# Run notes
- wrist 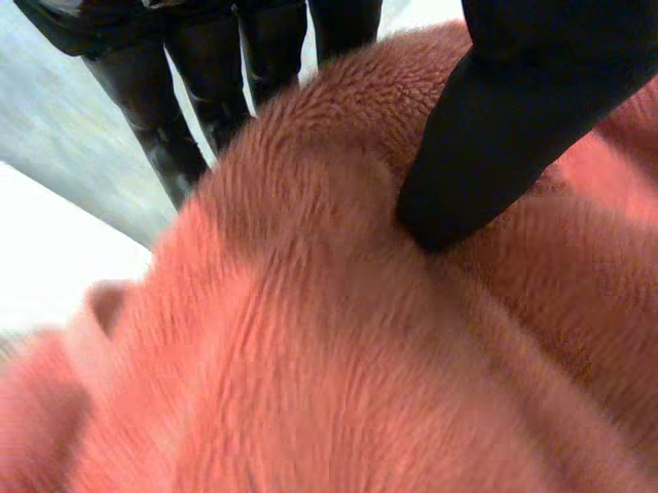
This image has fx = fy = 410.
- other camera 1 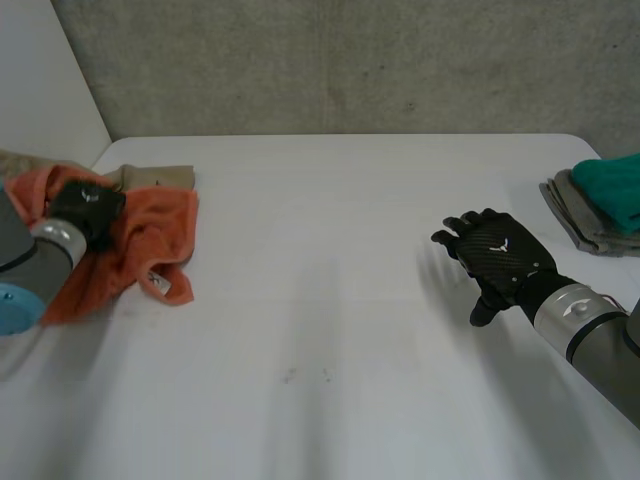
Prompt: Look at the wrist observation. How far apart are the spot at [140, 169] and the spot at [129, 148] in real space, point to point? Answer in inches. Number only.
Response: 1.2

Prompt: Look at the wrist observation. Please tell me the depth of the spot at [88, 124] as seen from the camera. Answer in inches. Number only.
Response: 19.4

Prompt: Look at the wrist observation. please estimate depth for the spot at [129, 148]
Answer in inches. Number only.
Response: 20.3

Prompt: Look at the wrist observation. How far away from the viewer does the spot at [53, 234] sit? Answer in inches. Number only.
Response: 17.5

